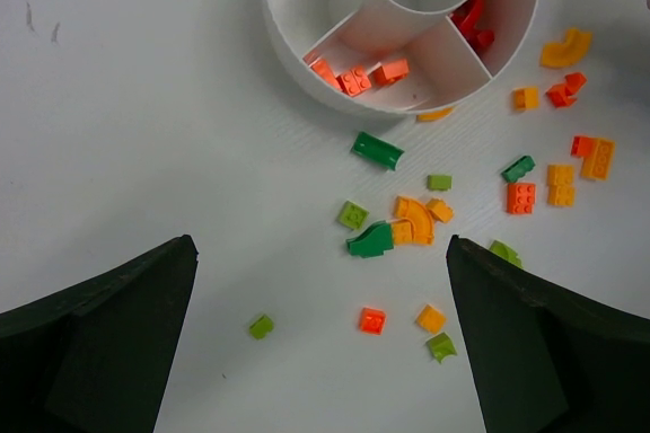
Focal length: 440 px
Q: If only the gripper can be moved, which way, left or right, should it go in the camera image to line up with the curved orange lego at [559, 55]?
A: right
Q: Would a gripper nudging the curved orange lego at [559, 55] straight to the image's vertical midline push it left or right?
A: left
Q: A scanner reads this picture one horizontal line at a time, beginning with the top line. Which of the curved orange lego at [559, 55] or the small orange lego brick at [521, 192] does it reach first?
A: the curved orange lego
